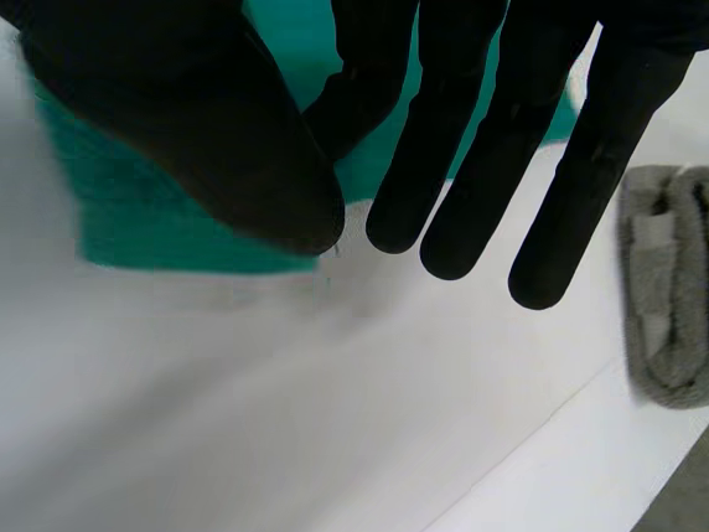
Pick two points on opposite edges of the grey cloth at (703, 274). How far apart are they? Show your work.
Physical span ≈ 16.2 cm
Endpoints: (703, 168), (703, 404)
Span in the image = 404 − 168 = 236 px
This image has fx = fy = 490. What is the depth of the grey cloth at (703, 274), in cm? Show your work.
Distance from the camera = focal length × physical span / span in the image = 490 × 16.2 / 236 = 33.6 cm
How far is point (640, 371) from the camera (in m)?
0.357
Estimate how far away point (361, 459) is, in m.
0.232
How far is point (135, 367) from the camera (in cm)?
17.9
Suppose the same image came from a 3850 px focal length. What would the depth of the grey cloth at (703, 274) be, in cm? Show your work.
Distance from the camera = focal length × physical span / span in the image = 3850 × 16.2 / 236 = 264.3 cm
